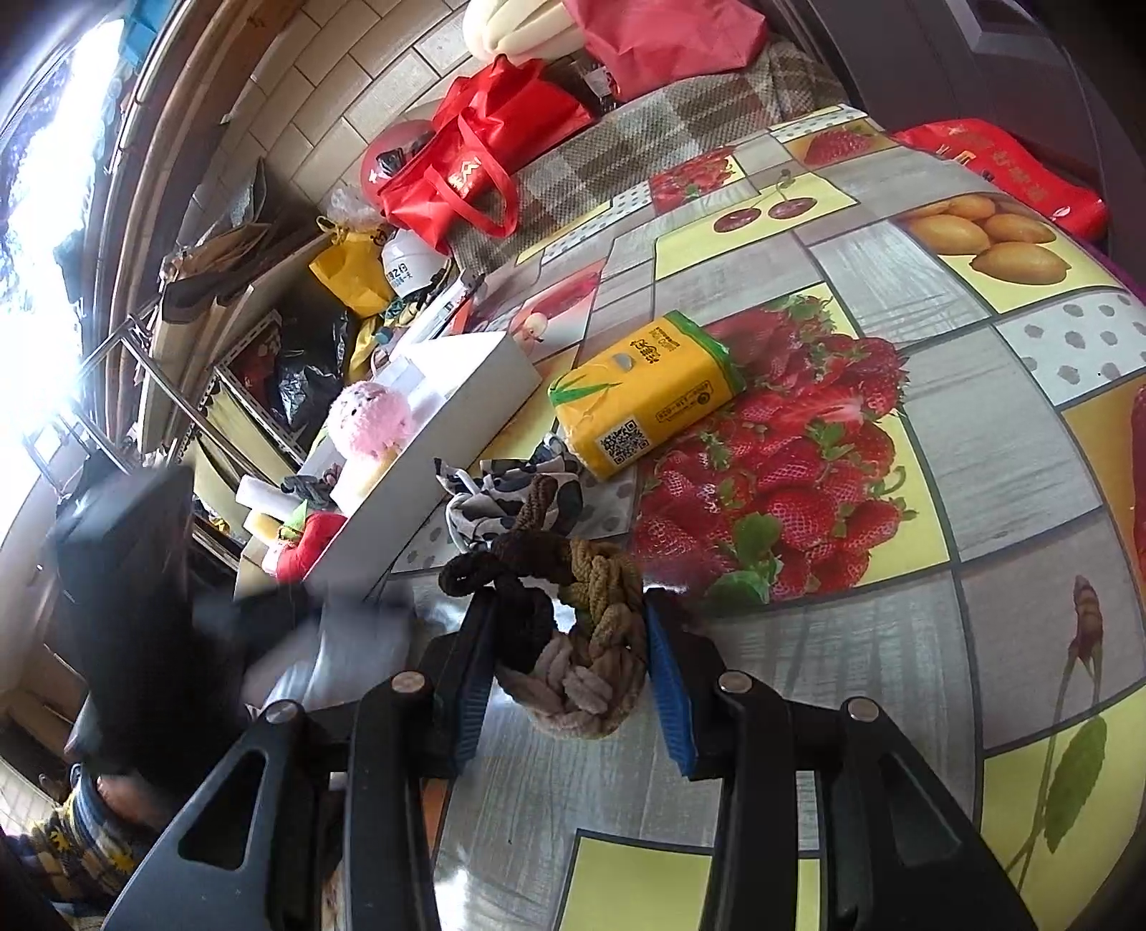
Q1. Suppose this picture is shown in an ordinary, unmirrored preview. Does the pink plush toy appear on the left or right side of the yellow tissue pack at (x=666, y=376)?
A1. left

Q2. If this photo were flipped top to bottom, would the pink plush toy appear to the left or right of the yellow tissue pack?
A2. left

